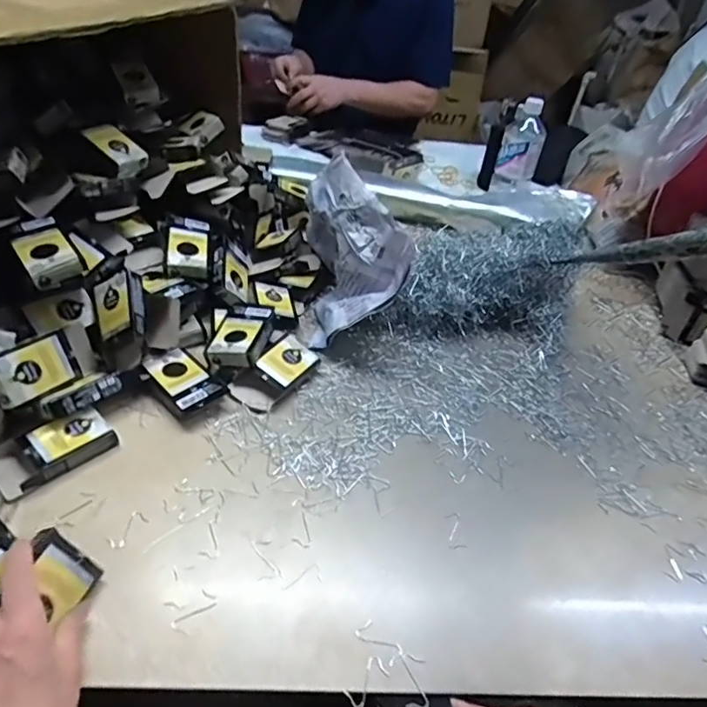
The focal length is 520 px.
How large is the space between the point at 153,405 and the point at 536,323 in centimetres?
48.5

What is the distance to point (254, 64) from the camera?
2.202m

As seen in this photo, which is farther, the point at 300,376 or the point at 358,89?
the point at 358,89

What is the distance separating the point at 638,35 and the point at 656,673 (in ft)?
8.758

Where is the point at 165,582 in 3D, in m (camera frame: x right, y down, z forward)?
(-0.149, 0.181, 0.407)

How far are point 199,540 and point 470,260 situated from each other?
1.477ft

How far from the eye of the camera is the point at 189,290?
60.5 cm

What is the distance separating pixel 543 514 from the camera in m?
0.494

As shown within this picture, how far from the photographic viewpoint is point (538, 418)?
1.918 feet

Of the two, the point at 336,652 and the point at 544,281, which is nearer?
the point at 336,652

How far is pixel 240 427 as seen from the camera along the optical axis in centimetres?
53.4

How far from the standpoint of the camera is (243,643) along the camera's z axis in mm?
379

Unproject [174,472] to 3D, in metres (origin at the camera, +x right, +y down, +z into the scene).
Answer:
(-0.168, 0.112, 0.484)

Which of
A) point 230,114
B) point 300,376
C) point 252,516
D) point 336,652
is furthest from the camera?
point 230,114

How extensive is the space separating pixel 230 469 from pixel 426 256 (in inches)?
14.25

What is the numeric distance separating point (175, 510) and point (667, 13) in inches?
103.80

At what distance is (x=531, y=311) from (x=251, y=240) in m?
0.400

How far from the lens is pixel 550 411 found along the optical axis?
593mm

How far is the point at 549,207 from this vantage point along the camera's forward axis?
88.5 cm

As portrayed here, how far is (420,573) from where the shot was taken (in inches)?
17.04

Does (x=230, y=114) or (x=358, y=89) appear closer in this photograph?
(x=230, y=114)

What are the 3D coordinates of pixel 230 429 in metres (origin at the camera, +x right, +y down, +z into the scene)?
(-0.126, 0.078, 0.531)

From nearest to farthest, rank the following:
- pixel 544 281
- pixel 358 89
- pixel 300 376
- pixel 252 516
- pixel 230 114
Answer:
pixel 252 516 < pixel 300 376 < pixel 544 281 < pixel 230 114 < pixel 358 89
